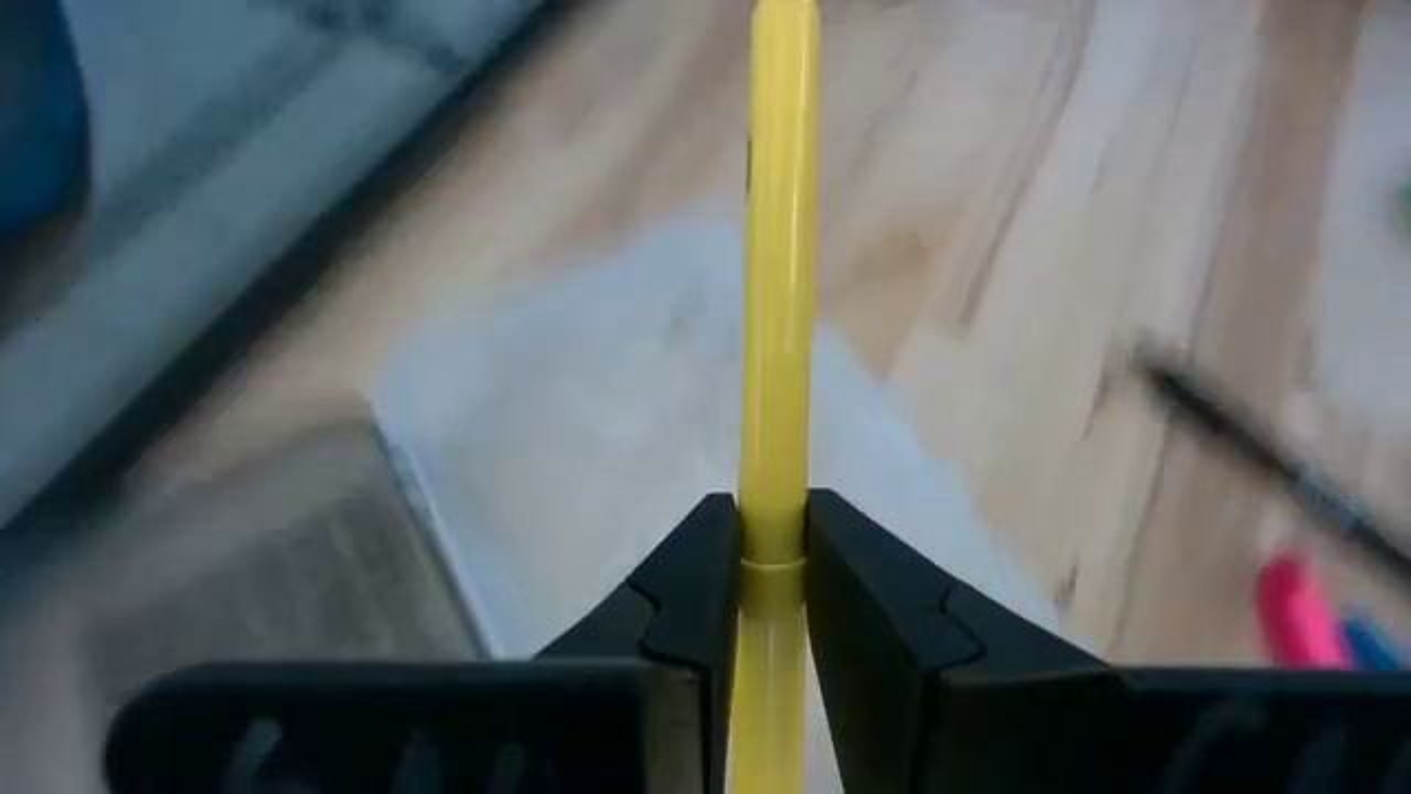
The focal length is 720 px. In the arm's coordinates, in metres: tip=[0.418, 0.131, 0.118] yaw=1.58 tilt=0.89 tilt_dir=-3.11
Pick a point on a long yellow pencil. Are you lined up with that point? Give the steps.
Long yellow pencil: at (777, 287)
Where the gripper would land, going straight down: (776, 529)
Gap right in the image: about 0.000 m
Gap up in the image: about 0.022 m
Image right, in the arm's axes = (cos(yaw), sin(yaw)) = (cos(1.58), sin(1.58)) = (-0.009, 1.000)
Image up, in the arm's axes = (-sin(yaw), cos(yaw)) = (-1.000, -0.009)
Move = gap right * image right + gap up * image up = 0.000 * (-0.009, 1.000) + 0.022 * (-1.000, -0.009) = (-0.022, 0.000) m
Target = tip + move = (0.418, 0.131) + (-0.022, 0.000) = (0.396, 0.131) m
Distance to move = sqrt((-0.022)^2 + 0.000^2) = 0.022 m
Lined up (within 0.02 m)? 0.022 >= 0.02, so no
